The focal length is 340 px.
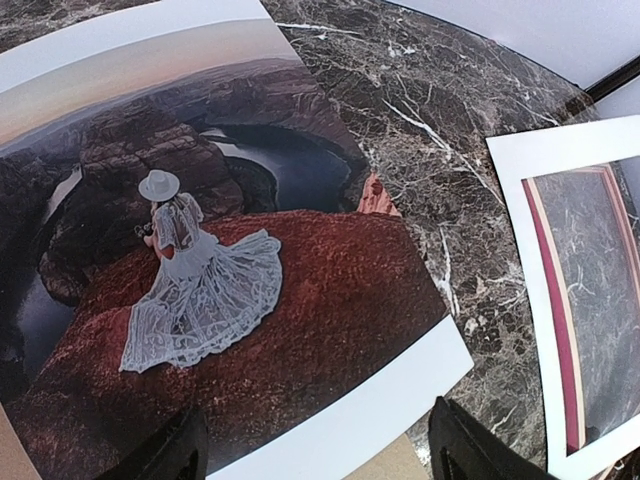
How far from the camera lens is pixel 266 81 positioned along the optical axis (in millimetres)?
243

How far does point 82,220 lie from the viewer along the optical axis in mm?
174

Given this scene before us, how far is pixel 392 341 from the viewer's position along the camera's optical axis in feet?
0.718

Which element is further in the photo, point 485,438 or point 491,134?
point 491,134

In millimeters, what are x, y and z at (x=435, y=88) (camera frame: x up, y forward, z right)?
(158, 316, 128)

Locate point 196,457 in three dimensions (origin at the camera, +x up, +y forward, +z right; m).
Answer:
(-0.062, 0.082, -0.033)

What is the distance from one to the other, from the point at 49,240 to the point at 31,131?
0.273 feet

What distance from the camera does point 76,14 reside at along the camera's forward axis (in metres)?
0.205

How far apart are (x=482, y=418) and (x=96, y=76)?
40.2 cm

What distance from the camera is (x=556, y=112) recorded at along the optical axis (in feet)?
1.402

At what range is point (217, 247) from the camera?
7.79 inches

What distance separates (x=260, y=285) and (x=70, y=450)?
15.5cm

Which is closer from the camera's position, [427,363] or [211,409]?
[211,409]

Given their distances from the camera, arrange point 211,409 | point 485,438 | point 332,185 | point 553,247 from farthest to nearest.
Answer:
1. point 553,247
2. point 332,185
3. point 211,409
4. point 485,438

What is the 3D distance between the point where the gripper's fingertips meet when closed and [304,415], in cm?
10.7

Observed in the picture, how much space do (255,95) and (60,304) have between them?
7.57 inches

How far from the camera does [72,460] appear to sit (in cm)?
13.5

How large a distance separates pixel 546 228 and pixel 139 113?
406 mm

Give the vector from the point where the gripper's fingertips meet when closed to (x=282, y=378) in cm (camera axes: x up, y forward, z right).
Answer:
(-2.6, 9.7, -1.9)

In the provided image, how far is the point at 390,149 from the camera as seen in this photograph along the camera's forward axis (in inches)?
10.59

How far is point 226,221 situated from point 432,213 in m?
0.162

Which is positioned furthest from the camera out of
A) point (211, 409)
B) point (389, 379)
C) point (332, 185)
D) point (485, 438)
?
point (332, 185)

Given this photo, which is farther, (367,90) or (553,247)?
(553,247)

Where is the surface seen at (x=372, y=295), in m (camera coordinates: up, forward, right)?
(-0.035, 0.223, 0.040)

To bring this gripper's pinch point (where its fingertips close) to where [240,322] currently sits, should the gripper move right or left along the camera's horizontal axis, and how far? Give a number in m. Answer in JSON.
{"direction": "left", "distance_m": 0.043}

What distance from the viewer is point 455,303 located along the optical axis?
0.251 m

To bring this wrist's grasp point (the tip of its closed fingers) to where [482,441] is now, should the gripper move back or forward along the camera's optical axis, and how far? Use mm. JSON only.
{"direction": "back", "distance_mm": 29}
